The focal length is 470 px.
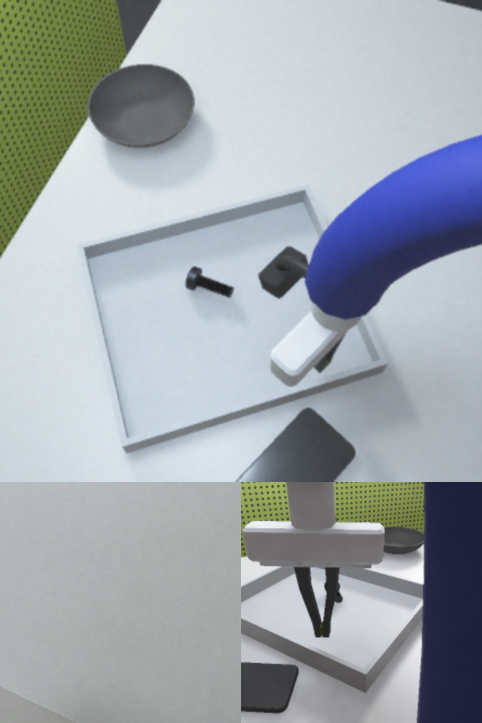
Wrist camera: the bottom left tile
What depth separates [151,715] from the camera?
0.542 feet

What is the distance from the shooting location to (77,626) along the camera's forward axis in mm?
155

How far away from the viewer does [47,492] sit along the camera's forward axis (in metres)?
0.143

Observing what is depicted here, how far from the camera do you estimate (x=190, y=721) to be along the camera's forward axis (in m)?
0.167

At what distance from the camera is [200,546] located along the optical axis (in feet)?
0.493
